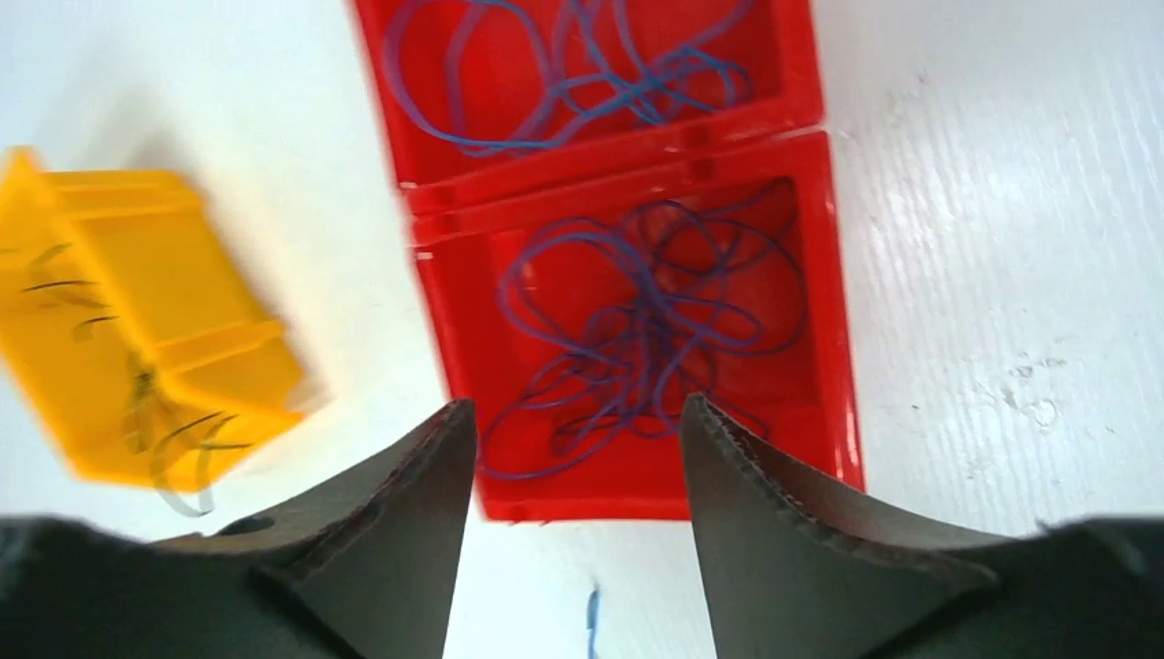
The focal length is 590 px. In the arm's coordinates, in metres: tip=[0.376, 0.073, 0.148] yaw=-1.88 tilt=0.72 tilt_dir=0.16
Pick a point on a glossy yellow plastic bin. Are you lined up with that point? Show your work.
Glossy yellow plastic bin: at (151, 357)
Where the gripper would land if it went straight down: (686, 309)
Gap right in the image ~ -0.241 m
Gap up in the image ~ -0.025 m
Image right, in the arm's axes = (cos(yaw), sin(yaw)) = (cos(-1.88), sin(-1.88)) = (-0.304, -0.953)
Image up, in the arm's axes = (-sin(yaw), cos(yaw)) = (0.953, -0.304)
Move = gap right * image right + gap up * image up = -0.241 * (-0.304, -0.953) + (-0.025) * (0.953, -0.304) = (0.049, 0.237) m
Goal = tip + move = (0.376, 0.073) + (0.049, 0.237) = (0.425, 0.310) m
Length of the move = sqrt(0.049**2 + 0.237**2) = 0.242 m
Lined up (within 0.02 m)? 0.242 >= 0.02, so no
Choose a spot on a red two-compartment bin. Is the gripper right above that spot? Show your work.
Red two-compartment bin: at (467, 54)
Where the gripper would land if it went straight down: (686, 309)
Gap right in the image ~ -0.105 m
Gap up in the image ~ 0.112 m
Image right, in the arm's axes = (cos(yaw), sin(yaw)) = (cos(-1.88), sin(-1.88)) = (-0.304, -0.953)
Image up, in the arm's axes = (-sin(yaw), cos(yaw)) = (0.953, -0.304)
Move = gap right * image right + gap up * image up = -0.105 * (-0.304, -0.953) + 0.112 * (0.953, -0.304) = (0.139, 0.066) m
Goal = tip + move = (0.376, 0.073) + (0.139, 0.066) = (0.515, 0.139) m
Length of the move = sqrt(0.139**2 + 0.066**2) = 0.154 m
Lined up (within 0.02 m)? 0.154 >= 0.02, so no
